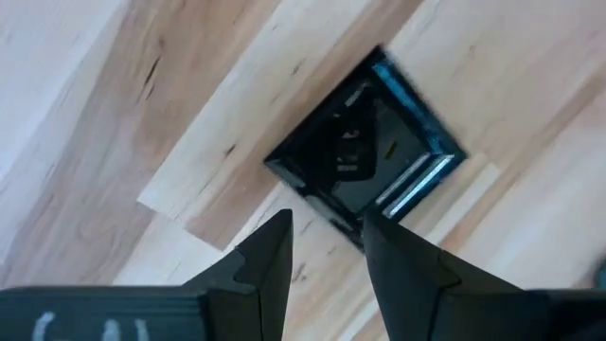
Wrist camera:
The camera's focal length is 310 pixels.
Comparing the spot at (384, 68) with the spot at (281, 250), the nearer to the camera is the spot at (281, 250).
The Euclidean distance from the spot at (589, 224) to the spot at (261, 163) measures 6.8 inches.
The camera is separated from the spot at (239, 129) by 4.6 inches.
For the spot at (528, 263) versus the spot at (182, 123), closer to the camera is the spot at (182, 123).
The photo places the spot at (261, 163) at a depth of 4.8 inches.
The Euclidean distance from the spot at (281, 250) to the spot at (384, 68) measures 3.0 inches.
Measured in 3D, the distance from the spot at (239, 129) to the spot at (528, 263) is 6.4 inches.
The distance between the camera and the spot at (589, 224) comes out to 6.2 inches.
